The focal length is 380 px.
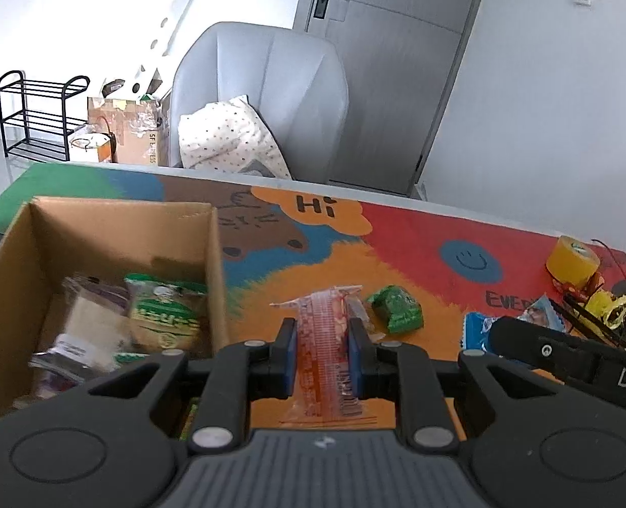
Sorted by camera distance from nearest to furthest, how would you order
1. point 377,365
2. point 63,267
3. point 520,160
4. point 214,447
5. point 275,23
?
1. point 214,447
2. point 377,365
3. point 63,267
4. point 520,160
5. point 275,23

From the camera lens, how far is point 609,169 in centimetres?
77.4

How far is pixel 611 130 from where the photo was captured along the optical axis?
2.495 ft

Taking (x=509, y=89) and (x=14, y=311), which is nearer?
(x=14, y=311)

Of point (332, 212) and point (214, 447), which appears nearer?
point (214, 447)

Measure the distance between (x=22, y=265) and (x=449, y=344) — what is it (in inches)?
15.19

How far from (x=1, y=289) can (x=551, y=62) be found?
1501 millimetres

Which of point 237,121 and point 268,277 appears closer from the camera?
point 268,277

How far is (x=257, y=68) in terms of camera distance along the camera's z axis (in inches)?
37.27

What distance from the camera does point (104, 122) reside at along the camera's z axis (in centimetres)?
152.0

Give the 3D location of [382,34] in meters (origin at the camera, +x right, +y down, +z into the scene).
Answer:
(0.343, -1.095, 1.633)

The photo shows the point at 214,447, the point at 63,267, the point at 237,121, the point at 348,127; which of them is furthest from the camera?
the point at 348,127

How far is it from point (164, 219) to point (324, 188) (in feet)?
1.041

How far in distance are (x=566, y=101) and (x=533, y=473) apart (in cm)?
130.5

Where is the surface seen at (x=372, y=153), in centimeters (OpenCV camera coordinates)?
(33.7, -56.6, 206.3)

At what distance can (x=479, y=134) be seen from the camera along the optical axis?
1503 millimetres

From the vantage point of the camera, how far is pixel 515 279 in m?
0.468

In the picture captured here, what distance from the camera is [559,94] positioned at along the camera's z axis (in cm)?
98.1

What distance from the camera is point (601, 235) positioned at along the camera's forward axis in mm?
798

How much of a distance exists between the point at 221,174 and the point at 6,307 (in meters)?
0.374

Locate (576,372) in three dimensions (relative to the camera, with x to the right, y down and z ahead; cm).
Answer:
(9.2, 4.3, 10.4)

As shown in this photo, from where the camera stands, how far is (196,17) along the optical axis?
1.525 meters

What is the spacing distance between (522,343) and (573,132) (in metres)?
1.136
